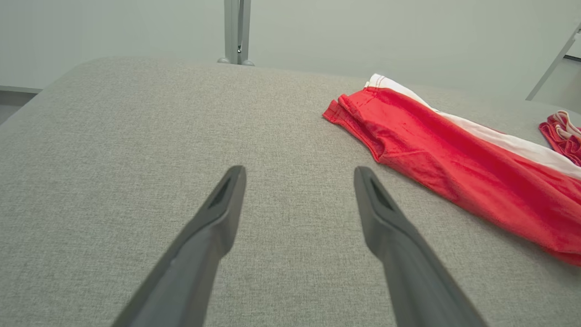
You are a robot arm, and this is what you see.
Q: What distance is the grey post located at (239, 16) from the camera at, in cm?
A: 66.6 cm
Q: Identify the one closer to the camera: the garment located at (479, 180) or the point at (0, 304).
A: The point at (0, 304)
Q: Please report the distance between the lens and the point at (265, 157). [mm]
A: 267 mm
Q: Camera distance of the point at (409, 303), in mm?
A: 61 mm
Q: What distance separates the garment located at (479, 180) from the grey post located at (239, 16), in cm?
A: 64.0 cm
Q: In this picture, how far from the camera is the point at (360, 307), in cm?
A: 19.1 cm
